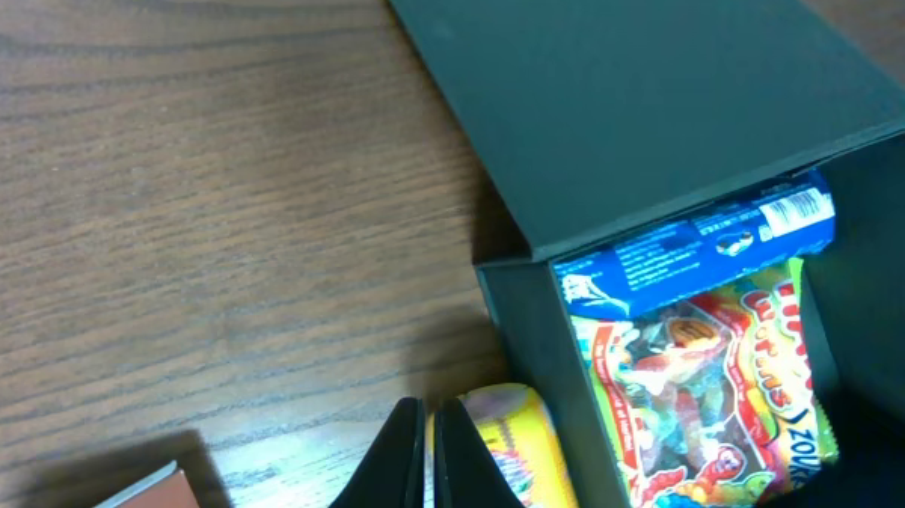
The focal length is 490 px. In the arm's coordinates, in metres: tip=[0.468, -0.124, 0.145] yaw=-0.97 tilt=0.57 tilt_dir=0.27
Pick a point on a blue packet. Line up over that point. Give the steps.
Blue packet: at (759, 228)
Going straight down, the gripper lands at: (361, 341)
Error right in the image ~ 0.177 m
Error up in the image ~ 0.055 m
Image right, in the arm's axes = (cos(yaw), sin(yaw)) = (cos(-0.97), sin(-0.97)) = (0.565, -0.825)
Image up, in the arm's axes = (-sin(yaw), cos(yaw)) = (0.825, 0.565)
Move = error right * image right + error up * image up = 0.177 * (0.565, -0.825) + 0.055 * (0.825, 0.565) = (0.145, -0.115) m
Target = tip + move = (0.468, -0.124) + (0.145, -0.115) = (0.613, -0.239) m
Distance to move = sqrt(0.145**2 + (-0.115)**2) = 0.185 m
Lined up already (within 0.02 m)? 0.185 >= 0.02, so no
